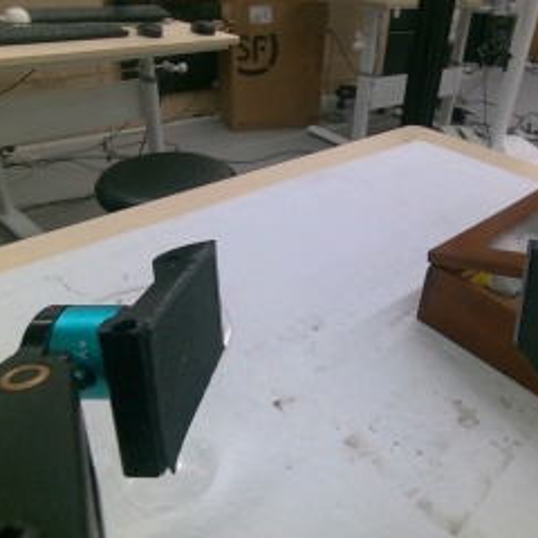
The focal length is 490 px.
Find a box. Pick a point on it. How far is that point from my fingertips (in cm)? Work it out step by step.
Where the fingertips would meet: pixel (370, 277), depth ≈ 11.2 cm
Box: pixel (270, 70), depth ≈ 251.8 cm
Forward = object depth - fingertip depth = 251.8 - 11.2 = 240.6 cm
Right of the fingertips ≈ -30.8 cm
Down from the fingertips ≈ -103.0 cm
Distance = sqrt(forward^2 + right^2 + down^2) = sqrt(240.6^2 + (-30.8)^2 + (-103.0)^2) = 263.5 cm
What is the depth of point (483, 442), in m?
0.287
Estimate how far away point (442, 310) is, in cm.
35.4
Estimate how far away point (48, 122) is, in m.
1.659
